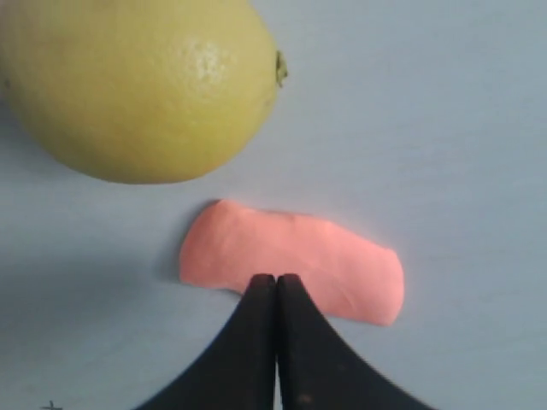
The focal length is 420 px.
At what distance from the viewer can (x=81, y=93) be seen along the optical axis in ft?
0.291

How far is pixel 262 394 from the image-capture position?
64 millimetres

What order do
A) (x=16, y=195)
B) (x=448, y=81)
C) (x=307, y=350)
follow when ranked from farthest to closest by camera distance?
(x=16, y=195)
(x=448, y=81)
(x=307, y=350)

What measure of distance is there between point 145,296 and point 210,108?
4.05 inches

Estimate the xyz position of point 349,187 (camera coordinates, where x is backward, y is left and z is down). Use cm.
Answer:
(-14.8, -2.7, 0.0)

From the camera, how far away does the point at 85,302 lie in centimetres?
17.2

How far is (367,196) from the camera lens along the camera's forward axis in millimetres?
148

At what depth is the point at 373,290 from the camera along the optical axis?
15.0 cm

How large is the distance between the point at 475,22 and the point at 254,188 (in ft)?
0.289

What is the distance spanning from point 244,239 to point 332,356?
75 millimetres

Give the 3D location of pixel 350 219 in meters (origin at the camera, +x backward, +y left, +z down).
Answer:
(-0.151, -0.028, 0.011)

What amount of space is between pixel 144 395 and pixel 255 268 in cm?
8.6

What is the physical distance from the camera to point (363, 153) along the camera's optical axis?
144 mm

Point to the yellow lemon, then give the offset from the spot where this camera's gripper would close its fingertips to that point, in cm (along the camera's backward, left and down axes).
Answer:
(140, 85), offset (3.2, 2.9, -5.5)

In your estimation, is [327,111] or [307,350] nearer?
[307,350]

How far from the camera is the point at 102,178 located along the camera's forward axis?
11.1 cm

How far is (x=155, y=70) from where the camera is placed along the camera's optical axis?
0.289 feet

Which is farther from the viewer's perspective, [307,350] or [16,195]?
[16,195]
